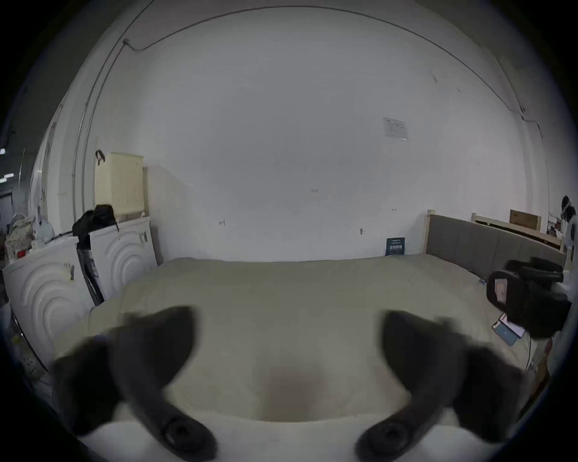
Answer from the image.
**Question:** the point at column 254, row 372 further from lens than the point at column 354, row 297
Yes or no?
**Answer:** No

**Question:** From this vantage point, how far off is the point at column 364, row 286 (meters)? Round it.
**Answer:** 0.72

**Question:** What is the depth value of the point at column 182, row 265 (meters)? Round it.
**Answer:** 0.99

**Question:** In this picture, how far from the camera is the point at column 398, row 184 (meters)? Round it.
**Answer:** 1.06

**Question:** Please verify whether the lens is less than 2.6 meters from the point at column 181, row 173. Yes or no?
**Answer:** Yes

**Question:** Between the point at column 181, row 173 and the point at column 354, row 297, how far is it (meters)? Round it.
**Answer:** 1.34

